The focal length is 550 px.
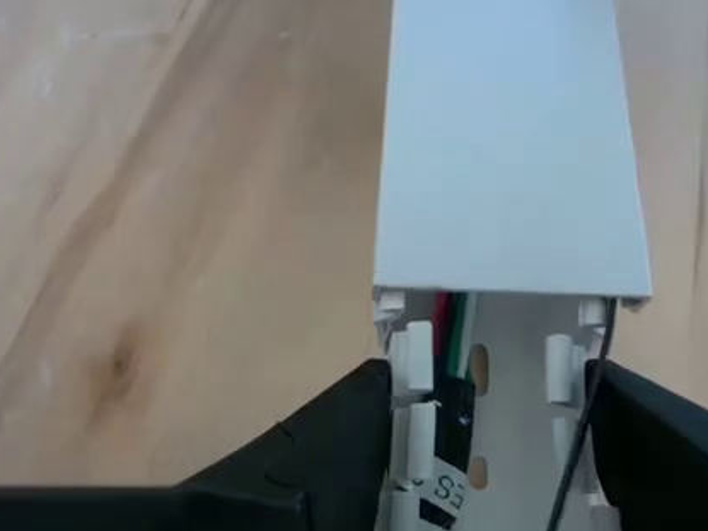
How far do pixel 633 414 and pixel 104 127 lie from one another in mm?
170

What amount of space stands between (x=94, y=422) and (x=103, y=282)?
0.04 metres

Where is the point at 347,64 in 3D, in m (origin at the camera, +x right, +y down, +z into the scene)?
(-0.002, -0.065, 0.182)

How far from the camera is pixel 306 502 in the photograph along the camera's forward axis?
56 millimetres

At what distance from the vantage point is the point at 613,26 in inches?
4.64

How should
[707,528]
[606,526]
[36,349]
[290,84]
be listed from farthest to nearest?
[290,84], [36,349], [606,526], [707,528]

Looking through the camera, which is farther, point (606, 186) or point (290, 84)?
point (290, 84)

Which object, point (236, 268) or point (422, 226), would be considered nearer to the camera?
point (422, 226)

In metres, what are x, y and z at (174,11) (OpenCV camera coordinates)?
(-0.060, -0.086, 0.198)

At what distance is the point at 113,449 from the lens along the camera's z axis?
141 millimetres

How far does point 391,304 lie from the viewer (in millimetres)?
101

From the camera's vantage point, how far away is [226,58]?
18.8 cm

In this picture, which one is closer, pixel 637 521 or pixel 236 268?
pixel 637 521

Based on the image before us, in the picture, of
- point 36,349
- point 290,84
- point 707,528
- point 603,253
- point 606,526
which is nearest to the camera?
point 707,528

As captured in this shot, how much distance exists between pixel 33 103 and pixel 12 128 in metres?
0.01

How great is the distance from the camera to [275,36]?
19.0 centimetres

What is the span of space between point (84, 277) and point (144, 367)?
33 mm

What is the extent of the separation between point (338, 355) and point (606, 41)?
0.319 feet

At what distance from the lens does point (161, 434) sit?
0.14m

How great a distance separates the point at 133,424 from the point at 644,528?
0.394 feet

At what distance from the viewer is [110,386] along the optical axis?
0.15 metres

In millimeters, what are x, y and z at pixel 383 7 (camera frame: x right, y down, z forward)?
(10, -87, 190)

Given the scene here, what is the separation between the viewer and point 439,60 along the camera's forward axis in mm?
118
